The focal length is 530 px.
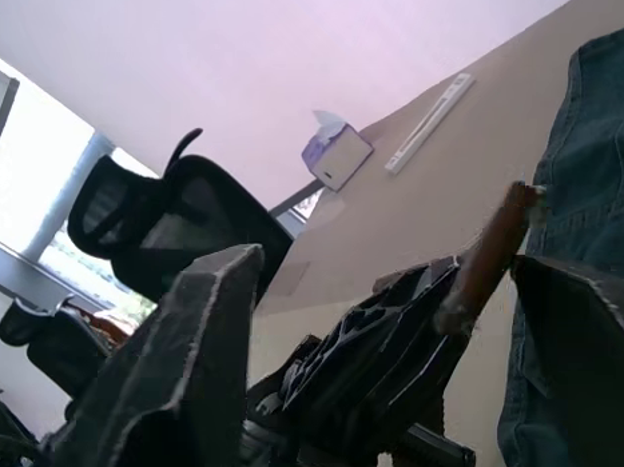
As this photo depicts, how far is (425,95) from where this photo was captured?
0.794 m

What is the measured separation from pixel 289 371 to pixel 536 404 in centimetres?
16.6

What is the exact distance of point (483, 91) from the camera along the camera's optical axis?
2.067 feet

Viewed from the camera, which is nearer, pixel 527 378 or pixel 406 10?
pixel 527 378

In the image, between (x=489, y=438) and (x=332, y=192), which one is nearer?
(x=489, y=438)

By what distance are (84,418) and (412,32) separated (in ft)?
3.202

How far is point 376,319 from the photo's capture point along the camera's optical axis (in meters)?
0.154

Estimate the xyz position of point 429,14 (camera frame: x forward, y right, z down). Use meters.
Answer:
(0.893, 0.208, -0.389)

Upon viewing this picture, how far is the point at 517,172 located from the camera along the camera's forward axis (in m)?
0.450

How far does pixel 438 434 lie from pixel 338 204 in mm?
650

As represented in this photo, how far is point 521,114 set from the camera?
0.508m

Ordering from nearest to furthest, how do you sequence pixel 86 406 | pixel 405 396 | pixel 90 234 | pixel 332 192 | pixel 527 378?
1. pixel 86 406
2. pixel 405 396
3. pixel 527 378
4. pixel 332 192
5. pixel 90 234

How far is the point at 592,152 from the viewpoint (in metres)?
0.367

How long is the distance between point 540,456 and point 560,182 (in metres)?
0.207

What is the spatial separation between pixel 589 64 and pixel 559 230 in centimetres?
19.6

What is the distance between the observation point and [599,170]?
353mm

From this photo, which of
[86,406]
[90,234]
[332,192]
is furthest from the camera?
[90,234]

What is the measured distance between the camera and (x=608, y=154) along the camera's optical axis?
351mm

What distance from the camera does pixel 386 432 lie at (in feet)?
0.525

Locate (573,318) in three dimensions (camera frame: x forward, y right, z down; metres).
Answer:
(0.080, 0.041, 0.013)

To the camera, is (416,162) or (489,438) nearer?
(489,438)

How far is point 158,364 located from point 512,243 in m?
0.060

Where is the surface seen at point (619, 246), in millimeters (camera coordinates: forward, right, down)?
(298, 183, 8)
